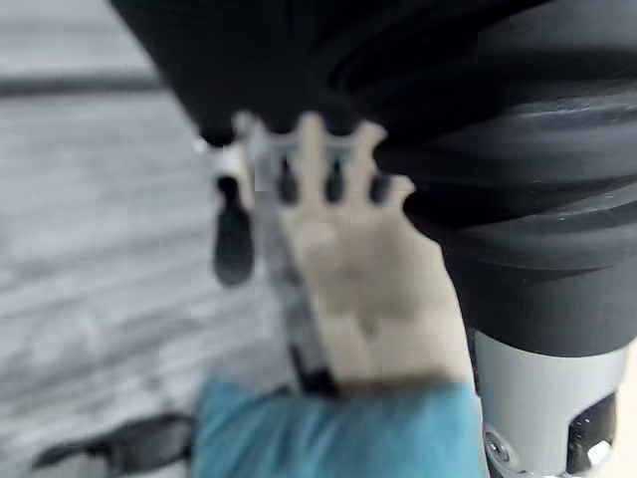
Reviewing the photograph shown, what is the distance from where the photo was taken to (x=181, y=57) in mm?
80

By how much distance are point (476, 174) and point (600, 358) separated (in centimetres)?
8.4

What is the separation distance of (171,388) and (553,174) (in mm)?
691

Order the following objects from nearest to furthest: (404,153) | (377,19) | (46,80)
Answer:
(377,19), (404,153), (46,80)

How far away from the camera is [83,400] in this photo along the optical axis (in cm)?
55.4

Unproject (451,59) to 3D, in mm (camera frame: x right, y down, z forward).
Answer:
(23, -37, 58)

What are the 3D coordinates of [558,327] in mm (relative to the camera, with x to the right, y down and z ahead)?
(74, 22, 99)

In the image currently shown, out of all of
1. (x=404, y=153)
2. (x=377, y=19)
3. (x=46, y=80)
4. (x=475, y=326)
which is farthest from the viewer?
(x=46, y=80)

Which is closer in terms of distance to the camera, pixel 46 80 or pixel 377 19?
pixel 377 19

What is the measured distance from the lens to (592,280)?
0.295ft

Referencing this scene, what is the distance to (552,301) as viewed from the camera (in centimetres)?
9.6

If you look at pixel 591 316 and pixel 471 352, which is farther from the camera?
pixel 471 352

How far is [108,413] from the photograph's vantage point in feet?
1.85

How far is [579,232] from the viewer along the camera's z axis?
0.07 meters

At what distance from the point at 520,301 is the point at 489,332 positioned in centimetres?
2.2

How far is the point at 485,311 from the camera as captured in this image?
0.11m

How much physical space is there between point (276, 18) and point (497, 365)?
0.13m

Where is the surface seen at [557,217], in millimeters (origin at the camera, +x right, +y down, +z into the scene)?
(55, -9, 74)

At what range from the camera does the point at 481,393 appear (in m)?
0.14

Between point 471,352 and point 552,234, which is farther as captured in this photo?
point 471,352

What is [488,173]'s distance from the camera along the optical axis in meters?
0.07

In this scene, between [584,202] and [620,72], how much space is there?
0.03 metres

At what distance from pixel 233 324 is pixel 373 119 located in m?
0.64
